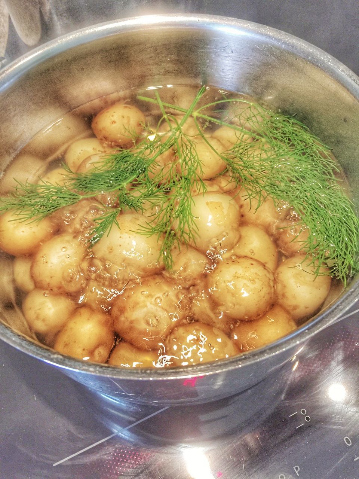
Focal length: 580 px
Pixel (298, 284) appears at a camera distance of 33.1 centimetres.
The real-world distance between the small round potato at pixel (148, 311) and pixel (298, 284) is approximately 8.7 centimetres.
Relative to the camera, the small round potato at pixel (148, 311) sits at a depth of 31.9 centimetres.
